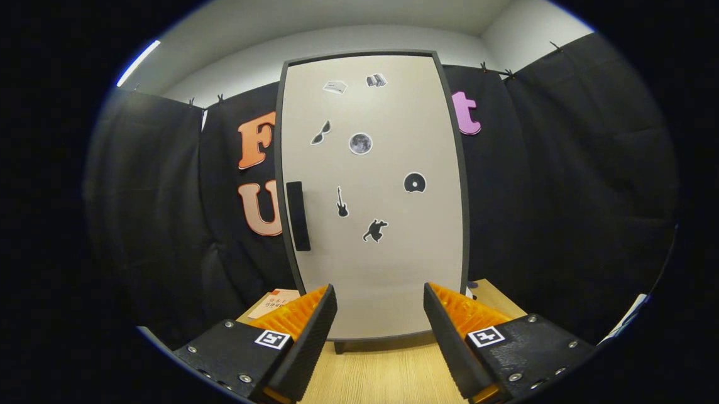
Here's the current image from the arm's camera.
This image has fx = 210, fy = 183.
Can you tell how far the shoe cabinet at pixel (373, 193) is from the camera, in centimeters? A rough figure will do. Approximately 35 centimetres.
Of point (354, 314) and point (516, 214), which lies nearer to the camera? Point (354, 314).
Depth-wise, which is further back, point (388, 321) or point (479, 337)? Point (388, 321).
